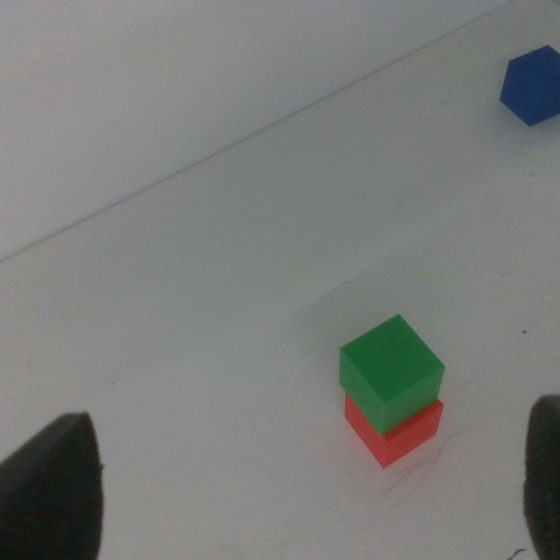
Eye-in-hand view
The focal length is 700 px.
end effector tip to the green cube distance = 33.7 cm
